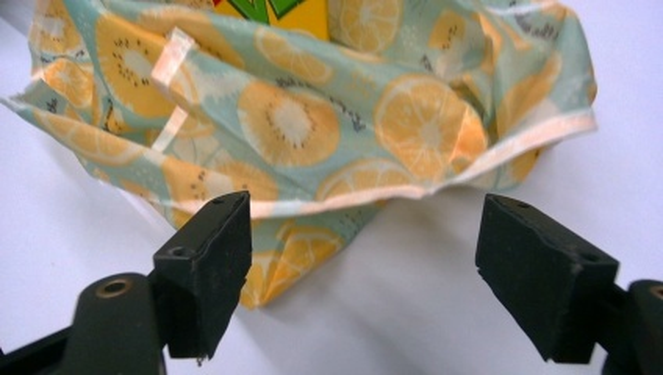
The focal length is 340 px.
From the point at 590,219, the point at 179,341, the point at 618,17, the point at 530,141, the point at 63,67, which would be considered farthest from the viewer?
the point at 618,17

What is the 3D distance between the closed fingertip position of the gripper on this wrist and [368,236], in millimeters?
56

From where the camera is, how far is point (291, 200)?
132mm

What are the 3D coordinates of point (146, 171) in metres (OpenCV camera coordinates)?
(-0.074, -0.006, 0.135)

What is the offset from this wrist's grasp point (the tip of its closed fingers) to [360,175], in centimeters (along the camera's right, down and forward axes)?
(0.2, -1.1, 1.8)

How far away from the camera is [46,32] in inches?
9.48

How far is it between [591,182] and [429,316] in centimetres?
11.4

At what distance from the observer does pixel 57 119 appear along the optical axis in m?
0.134

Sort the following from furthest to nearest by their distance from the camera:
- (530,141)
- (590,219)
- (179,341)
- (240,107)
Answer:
(590,219) → (240,107) → (530,141) → (179,341)

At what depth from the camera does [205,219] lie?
3.15 inches

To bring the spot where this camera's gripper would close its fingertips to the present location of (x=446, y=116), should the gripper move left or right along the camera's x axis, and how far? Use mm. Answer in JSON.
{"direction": "right", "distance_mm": 38}

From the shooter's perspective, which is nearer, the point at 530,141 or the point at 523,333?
the point at 530,141

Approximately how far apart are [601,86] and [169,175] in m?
0.253

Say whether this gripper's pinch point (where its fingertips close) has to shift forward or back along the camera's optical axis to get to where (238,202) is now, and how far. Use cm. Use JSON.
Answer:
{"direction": "back", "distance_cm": 2.2}

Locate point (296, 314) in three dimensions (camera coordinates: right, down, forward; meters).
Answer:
(-0.015, 0.056, 0.148)

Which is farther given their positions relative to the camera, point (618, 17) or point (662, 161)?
point (618, 17)

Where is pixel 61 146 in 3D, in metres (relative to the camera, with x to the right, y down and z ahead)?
(-0.168, -0.026, 0.210)

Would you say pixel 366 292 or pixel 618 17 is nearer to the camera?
pixel 366 292

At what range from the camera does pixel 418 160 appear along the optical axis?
5.57 inches

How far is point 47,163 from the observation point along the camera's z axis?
203mm

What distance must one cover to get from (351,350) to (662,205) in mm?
166

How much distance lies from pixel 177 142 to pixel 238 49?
5.0cm

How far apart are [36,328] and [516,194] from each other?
0.235 m

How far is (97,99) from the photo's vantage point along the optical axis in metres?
0.176

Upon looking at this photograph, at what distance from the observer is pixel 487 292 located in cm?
14.8

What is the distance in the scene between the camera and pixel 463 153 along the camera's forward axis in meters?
0.137

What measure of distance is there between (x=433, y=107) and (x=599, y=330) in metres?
0.093
